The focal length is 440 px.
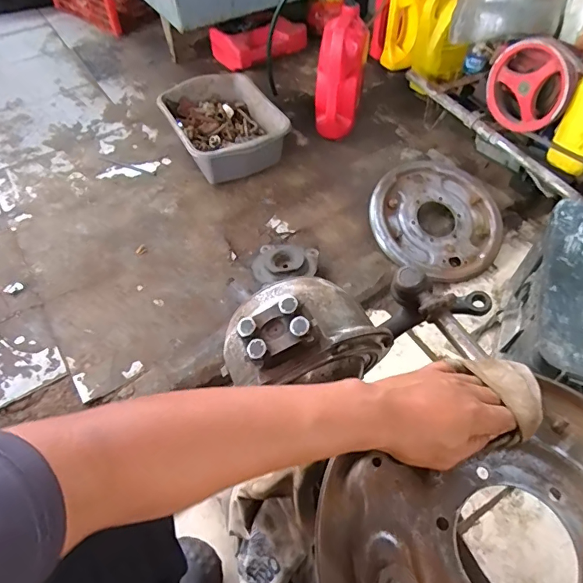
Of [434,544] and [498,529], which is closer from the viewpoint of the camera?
[434,544]

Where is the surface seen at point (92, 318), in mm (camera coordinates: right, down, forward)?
(-390, 53, 865)

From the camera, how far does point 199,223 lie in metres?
1.01

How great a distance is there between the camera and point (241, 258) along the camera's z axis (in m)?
0.96

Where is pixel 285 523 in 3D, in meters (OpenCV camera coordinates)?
(-0.007, 0.292, 0.556)

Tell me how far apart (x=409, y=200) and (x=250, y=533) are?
727mm

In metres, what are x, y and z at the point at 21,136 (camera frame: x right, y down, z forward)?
(-0.698, -0.400, 1.141)

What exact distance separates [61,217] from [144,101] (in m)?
0.46

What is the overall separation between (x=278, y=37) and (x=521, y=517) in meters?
1.25

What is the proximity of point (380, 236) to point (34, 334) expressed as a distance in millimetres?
713

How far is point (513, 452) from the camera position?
38.2 cm

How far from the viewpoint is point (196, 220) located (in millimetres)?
1016

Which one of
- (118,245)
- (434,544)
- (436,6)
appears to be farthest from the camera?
(436,6)

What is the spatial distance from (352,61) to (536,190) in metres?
0.52

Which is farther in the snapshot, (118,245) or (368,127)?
(368,127)

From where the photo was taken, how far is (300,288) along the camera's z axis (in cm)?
47.3

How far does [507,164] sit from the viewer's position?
3.528 ft

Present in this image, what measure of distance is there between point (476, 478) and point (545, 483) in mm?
57

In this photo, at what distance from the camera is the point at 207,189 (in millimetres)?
1067

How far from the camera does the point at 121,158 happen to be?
112.8 cm

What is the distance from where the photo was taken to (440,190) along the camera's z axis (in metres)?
1.00

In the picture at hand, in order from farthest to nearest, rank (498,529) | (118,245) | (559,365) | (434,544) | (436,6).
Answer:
(436,6) > (118,245) > (498,529) > (559,365) > (434,544)

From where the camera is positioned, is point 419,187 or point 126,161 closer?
point 419,187
